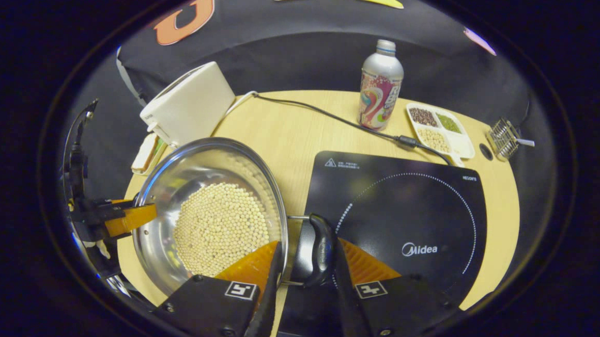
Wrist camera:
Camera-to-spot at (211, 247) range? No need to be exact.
18 centimetres
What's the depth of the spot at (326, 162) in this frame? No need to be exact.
22 centimetres
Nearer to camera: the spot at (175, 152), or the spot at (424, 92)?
The spot at (175, 152)
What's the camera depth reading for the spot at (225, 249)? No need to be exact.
18 centimetres
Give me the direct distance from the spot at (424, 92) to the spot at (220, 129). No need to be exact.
62 centimetres
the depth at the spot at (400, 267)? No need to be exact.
12 centimetres
